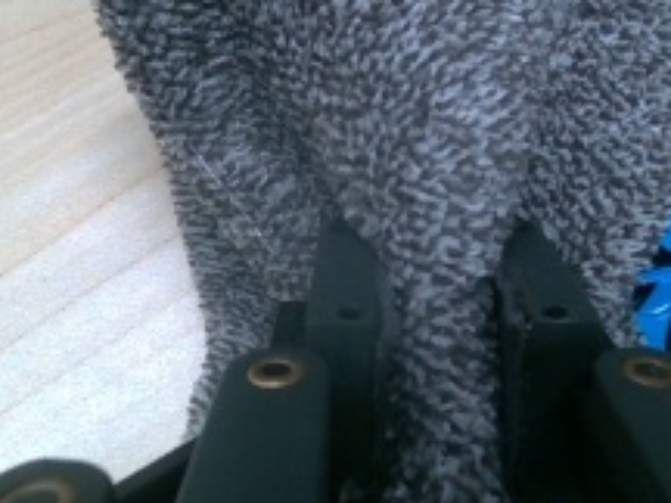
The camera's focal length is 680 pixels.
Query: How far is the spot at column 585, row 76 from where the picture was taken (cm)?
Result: Roughly 9.4cm
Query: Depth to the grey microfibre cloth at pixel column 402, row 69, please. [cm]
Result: Roughly 8.5cm
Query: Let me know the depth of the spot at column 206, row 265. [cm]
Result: Roughly 11.1cm
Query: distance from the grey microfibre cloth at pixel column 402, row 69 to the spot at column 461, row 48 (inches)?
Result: Roughly 0.3in
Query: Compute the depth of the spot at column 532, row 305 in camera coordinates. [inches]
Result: Roughly 2.9in
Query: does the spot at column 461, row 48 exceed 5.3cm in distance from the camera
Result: Yes
